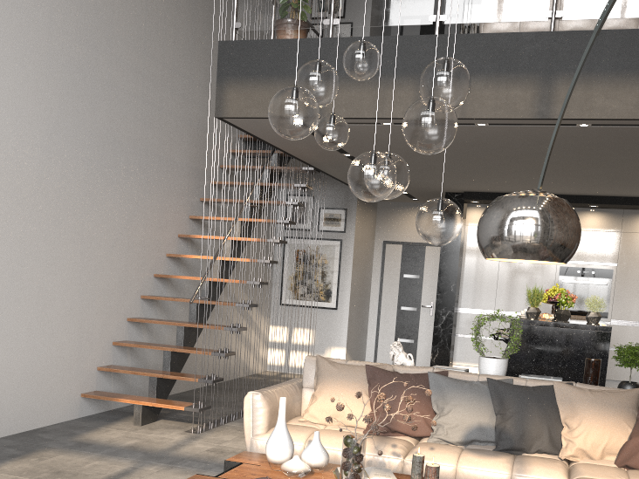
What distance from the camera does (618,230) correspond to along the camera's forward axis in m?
9.94

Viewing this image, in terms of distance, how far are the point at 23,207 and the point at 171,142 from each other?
8.04 feet

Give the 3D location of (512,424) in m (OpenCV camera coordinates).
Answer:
(1.24, 1.18, 4.78)

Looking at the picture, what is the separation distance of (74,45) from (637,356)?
16.6ft

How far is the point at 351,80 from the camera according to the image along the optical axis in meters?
6.18

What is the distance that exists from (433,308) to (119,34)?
628 cm

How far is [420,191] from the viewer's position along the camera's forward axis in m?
10.5

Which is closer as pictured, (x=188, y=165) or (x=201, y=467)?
(x=201, y=467)

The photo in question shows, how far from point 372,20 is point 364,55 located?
2.91m

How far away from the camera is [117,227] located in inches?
287

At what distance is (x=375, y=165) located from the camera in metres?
3.67

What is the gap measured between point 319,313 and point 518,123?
18.2ft

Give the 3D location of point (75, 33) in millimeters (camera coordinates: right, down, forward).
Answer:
(-2011, -1665, 6675)

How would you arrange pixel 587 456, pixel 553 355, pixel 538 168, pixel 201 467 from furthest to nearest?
pixel 538 168, pixel 553 355, pixel 201 467, pixel 587 456

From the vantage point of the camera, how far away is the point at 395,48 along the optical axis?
6.09 m

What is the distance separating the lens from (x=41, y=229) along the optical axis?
624 cm

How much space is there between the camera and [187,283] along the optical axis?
865 centimetres

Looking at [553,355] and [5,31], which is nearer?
[5,31]

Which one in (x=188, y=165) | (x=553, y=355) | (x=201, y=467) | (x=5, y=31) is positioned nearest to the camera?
(x=201, y=467)

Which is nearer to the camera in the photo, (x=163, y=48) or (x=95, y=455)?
(x=95, y=455)

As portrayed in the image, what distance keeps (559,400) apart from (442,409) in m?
0.76

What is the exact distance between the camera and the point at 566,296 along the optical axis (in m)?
7.23

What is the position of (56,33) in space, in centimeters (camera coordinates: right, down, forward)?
(-209, -161, 643)
